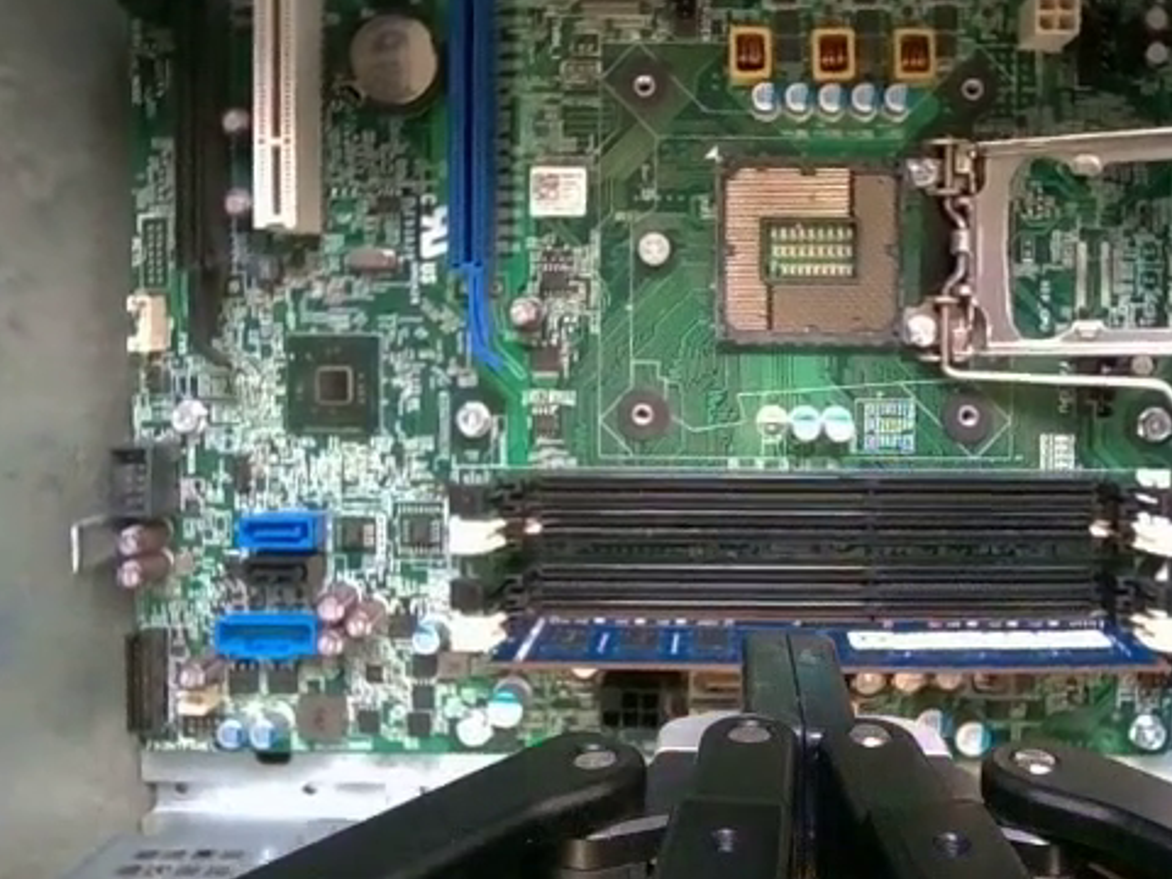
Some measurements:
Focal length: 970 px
Hey, quick question: would the processor socket be narrow enough for the gripper if the fingers open to 2 centimeters? -> no
Keeping the camera still, which direction would the ram have to move to be centred left-to-right in the image? Answer left or right. -> left
Is the processor socket located up or down from the ram, as seen in the picture? -> up
